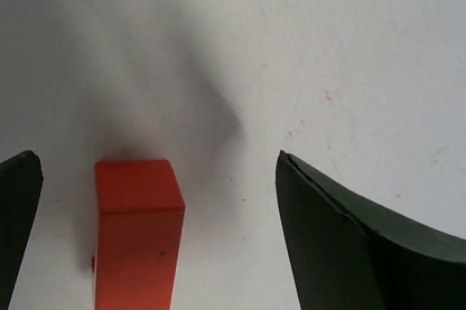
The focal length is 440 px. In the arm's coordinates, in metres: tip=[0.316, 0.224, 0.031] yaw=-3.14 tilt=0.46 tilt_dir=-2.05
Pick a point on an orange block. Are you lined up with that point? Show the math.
Orange block: pixel (142, 207)
Where the gripper would land: (147, 131)
Offset right in the picture ≈ -0.007 m
Offset up in the picture ≈ -0.012 m
Picture right, in the arm's axes = (cos(yaw), sin(yaw)) = (cos(-3.14), sin(-3.14)) = (-1.000, -0.002)
Picture up, in the arm's axes = (-sin(yaw), cos(yaw)) = (0.002, -1.000)
Move = offset right · picture right + offset up · picture up = -0.007 · (-1.000, -0.002) + (-0.012) · (0.002, -1.000) = (0.007, 0.012) m
Target = tip + move = (0.316, 0.224) + (0.007, 0.012) = (0.323, 0.236) m
Distance to move = √(0.007² + 0.012²) = 0.014 m
Lined up (within 0.02 m)? 0.014 < 0.02, so yes
